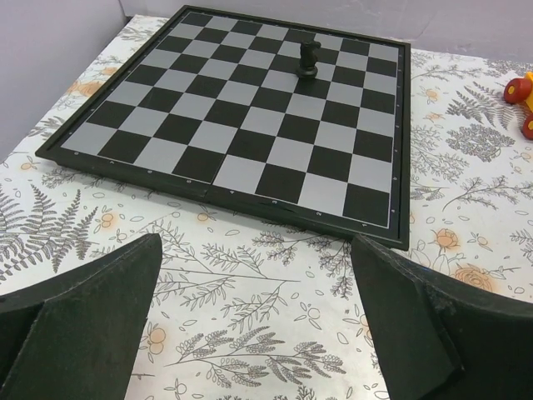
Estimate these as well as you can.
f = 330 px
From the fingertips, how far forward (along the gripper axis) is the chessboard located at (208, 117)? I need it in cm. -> ~19 cm
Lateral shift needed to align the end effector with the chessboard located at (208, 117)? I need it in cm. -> left: 5 cm
